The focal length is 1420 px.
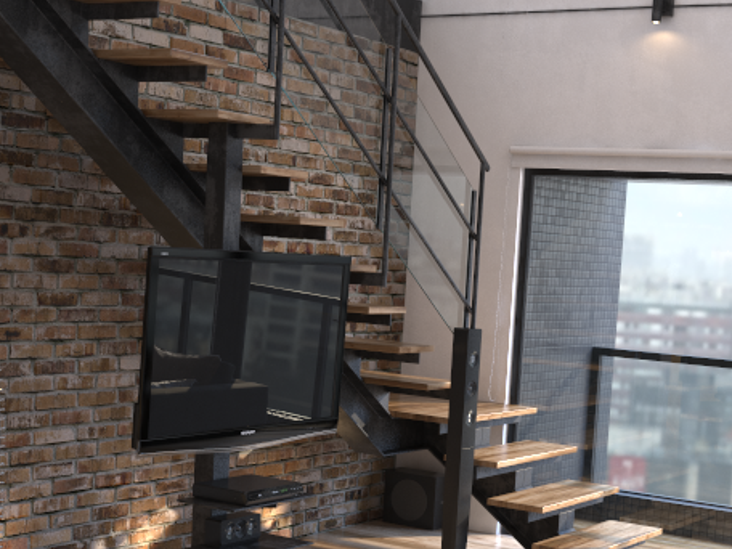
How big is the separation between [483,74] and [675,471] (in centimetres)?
242

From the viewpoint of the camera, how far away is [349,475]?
25.8 feet

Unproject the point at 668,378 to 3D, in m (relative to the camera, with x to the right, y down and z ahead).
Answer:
(1.59, 0.54, 7.36)

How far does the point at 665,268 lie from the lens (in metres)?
7.39

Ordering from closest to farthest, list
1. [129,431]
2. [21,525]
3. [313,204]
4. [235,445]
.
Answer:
[235,445], [21,525], [129,431], [313,204]

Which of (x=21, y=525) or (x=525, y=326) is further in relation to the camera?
(x=525, y=326)

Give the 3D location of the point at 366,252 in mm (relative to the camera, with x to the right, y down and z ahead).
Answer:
(8, -115, 7890)

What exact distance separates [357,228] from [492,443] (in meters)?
1.41

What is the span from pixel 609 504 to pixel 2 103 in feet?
12.3

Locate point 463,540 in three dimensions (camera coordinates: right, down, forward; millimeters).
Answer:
(466, 1280, 6778)

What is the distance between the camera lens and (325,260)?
234 inches

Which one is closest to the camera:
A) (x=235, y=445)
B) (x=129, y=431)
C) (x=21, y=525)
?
(x=235, y=445)

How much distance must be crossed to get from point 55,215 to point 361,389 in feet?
5.89

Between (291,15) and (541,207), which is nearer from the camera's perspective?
(291,15)

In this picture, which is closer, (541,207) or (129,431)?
(129,431)

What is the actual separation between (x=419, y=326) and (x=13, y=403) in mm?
2874

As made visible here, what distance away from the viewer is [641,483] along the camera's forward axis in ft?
24.4

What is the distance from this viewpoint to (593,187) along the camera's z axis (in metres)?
7.64

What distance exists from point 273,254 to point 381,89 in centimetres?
98

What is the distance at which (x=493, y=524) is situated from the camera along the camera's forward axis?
787cm

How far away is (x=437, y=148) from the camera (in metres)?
6.61

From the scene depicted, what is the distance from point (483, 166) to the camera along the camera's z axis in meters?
6.87

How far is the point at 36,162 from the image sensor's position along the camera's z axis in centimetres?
594
